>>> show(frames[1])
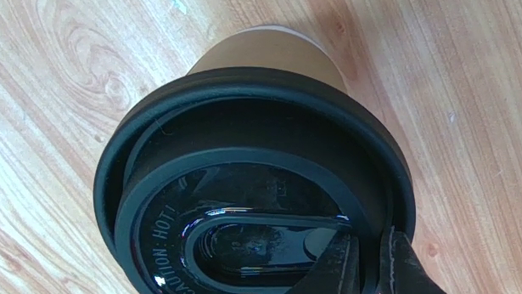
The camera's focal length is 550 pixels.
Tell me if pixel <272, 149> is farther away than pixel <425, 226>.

No.

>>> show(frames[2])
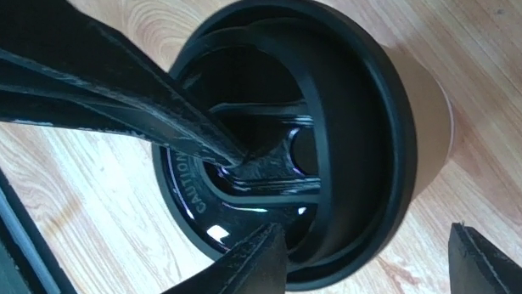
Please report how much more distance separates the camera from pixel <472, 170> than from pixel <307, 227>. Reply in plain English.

Subtracting the depth of pixel <307, 227> from that of pixel <472, 170> gives 7.2 cm.

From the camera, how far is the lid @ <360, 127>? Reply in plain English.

The lid @ <360, 127> is at a depth of 14.4 cm.

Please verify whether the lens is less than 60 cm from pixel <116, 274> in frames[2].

Yes.

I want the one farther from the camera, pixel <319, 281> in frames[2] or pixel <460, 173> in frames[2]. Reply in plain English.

Looking at pixel <319, 281> in frames[2] and pixel <460, 173> in frames[2], the one further back is pixel <460, 173> in frames[2].

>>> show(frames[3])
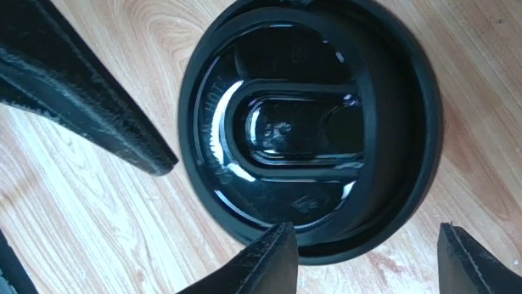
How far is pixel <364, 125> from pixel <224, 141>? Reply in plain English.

From pixel <364, 125> to pixel <224, 141> it is 4.6 cm.

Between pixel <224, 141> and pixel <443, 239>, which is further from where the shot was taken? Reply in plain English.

Between pixel <443, 239> and pixel <224, 141>, the more distant from the lens is pixel <224, 141>.

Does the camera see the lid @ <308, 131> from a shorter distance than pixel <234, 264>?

No.

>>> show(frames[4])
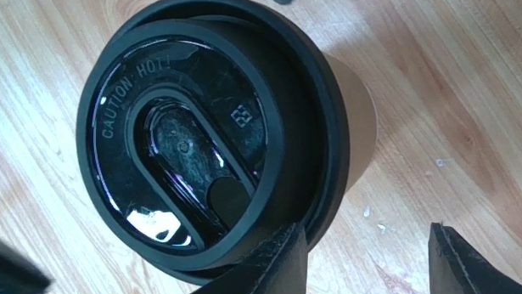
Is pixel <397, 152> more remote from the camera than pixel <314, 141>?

Yes.

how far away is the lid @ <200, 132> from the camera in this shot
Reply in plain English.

The estimated depth of the lid @ <200, 132> from the camera is 15.6 cm.

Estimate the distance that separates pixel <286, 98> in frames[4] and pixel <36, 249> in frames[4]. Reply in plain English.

The distance of pixel <286, 98> in frames[4] from pixel <36, 249> in frames[4] is about 24.3 cm.

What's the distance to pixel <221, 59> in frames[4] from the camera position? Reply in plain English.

The camera depth at pixel <221, 59> in frames[4] is 15.1 cm.

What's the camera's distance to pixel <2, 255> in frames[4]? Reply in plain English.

Relative to the camera, pixel <2, 255> in frames[4] sits at a depth of 8.2 cm.

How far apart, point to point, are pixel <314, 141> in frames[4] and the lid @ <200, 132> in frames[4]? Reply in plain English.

distance from pixel <314, 141> in frames[4] to the lid @ <200, 132> in frames[4] is roughly 3.1 cm

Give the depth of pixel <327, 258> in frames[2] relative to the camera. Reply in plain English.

The camera is separated from pixel <327, 258> in frames[2] by 15.4 cm.

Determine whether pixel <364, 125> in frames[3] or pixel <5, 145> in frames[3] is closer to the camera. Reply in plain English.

Comparing how far pixel <364, 125> in frames[3] and pixel <5, 145> in frames[3] are from the camera, the nearer is pixel <364, 125> in frames[3].

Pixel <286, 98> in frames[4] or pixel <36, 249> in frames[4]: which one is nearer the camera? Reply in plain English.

In the depth comparison of pixel <286, 98> in frames[4] and pixel <36, 249> in frames[4], the closer one is pixel <286, 98> in frames[4].

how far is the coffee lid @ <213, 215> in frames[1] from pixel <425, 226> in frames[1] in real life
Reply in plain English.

The estimated distance from the coffee lid @ <213, 215> in frames[1] to pixel <425, 226> in frames[1] is 17.1 cm.

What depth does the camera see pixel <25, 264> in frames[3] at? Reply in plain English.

The z-distance from the camera to pixel <25, 264> in frames[3] is 37.0 cm.

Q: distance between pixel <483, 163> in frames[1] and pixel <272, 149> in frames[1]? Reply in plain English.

In the real scene, pixel <483, 163> in frames[1] and pixel <272, 149> in frames[1] are separated by 16.9 cm, point to point.

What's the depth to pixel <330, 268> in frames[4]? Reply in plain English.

Pixel <330, 268> in frames[4] sits 25.7 cm from the camera.

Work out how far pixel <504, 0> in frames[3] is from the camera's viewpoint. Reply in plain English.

Pixel <504, 0> in frames[3] appears at a camera distance of 22.5 cm.

